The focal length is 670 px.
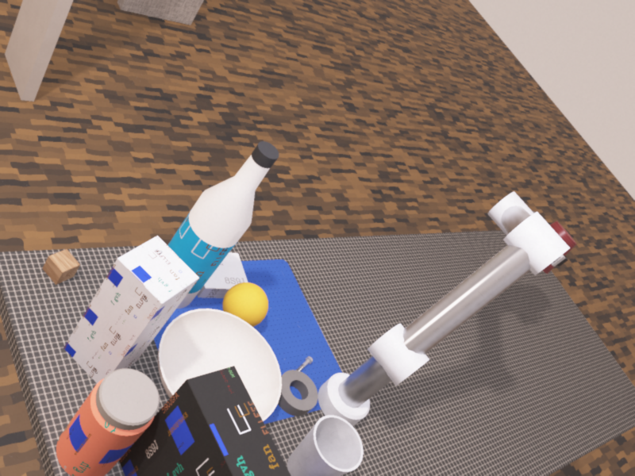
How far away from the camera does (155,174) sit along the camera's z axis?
220.3 centimetres

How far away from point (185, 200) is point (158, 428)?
1.539 m

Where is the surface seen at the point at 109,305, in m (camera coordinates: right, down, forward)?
(-0.239, 0.077, 0.770)

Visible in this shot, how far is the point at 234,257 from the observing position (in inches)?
42.56

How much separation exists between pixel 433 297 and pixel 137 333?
0.750 metres

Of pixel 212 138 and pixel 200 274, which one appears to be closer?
pixel 200 274

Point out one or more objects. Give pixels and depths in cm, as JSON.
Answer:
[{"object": "ball", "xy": [246, 302], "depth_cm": 98.4}, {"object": "cup", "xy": [332, 447], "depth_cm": 93.0}, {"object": "bottle", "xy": [221, 219], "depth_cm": 86.3}, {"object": "cube", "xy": [61, 266], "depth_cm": 88.5}]

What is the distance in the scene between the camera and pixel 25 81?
204.1 centimetres

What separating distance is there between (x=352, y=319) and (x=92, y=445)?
57.6cm

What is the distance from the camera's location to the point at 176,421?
70.0 cm

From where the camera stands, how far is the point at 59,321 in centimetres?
86.7

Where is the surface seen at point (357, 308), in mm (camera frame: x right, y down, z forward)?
(73, 128, 1216)

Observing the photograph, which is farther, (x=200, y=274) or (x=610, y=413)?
(x=610, y=413)

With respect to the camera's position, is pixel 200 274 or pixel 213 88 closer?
pixel 200 274

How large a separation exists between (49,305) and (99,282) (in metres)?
0.083

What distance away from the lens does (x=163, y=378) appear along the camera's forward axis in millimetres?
842

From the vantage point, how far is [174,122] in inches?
95.83

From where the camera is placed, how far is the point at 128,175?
213.1cm
